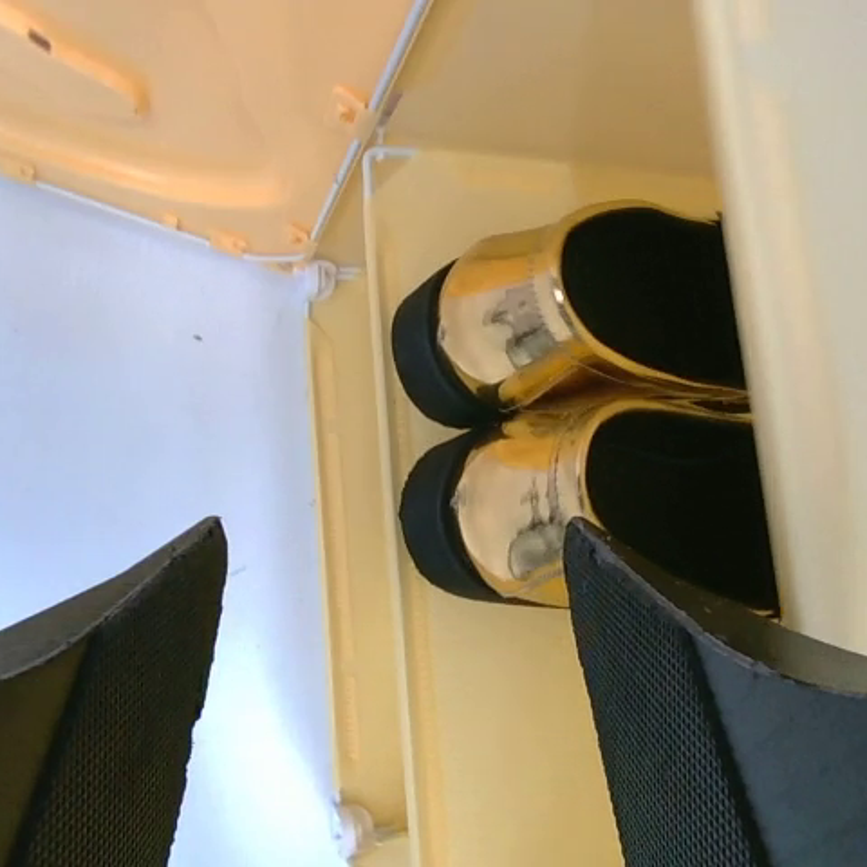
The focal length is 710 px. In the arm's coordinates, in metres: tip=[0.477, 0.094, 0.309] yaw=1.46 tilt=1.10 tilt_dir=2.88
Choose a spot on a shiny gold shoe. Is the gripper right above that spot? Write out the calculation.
Shiny gold shoe: at (660, 470)
Where the gripper would land: (254, 570)
Error right in the image ≈ 0.101 m
Error up in the image ≈ 0.025 m
Image right, in the arm's axes = (cos(yaw), sin(yaw)) = (cos(1.46), sin(1.46)) = (0.111, 0.994)
Image up, in the arm's axes = (-sin(yaw), cos(yaw)) = (-0.994, 0.111)
Move = error right × image right + error up × image up = 0.101 × (0.111, 0.994) + 0.025 × (-0.994, 0.111) = (-0.014, 0.103) m
New position = tip + move = (0.477, 0.094) + (-0.014, 0.103) = (0.463, 0.197) m
Length of the move = √((-0.014)² + 0.103²) = 0.104 m
Lined up (within 0.02 m)? 0.104 ≥ 0.02, so no
